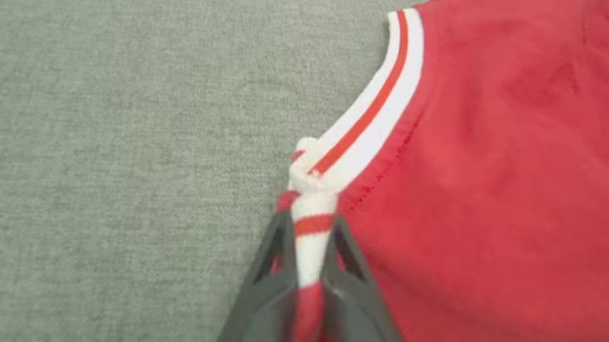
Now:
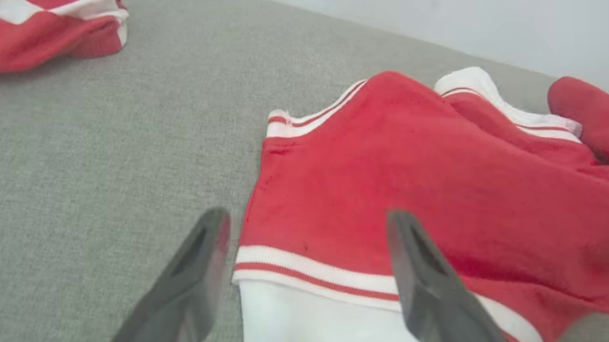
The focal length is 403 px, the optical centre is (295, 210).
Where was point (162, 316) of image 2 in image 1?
on the gripper
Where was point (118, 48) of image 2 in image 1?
out of view
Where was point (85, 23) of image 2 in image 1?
out of view
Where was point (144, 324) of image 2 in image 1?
on the gripper
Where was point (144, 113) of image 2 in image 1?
out of view
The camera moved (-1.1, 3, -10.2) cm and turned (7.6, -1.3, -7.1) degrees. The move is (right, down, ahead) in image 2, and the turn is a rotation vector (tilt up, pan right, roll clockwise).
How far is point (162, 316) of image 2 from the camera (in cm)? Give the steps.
Same point in image 1: it moves with the camera, so can't triangulate
Estimated depth ≈ 7.3 cm
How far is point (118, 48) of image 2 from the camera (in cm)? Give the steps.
Same point in image 1: out of view, so can't triangulate
Estimated depth ≈ 26.0 cm
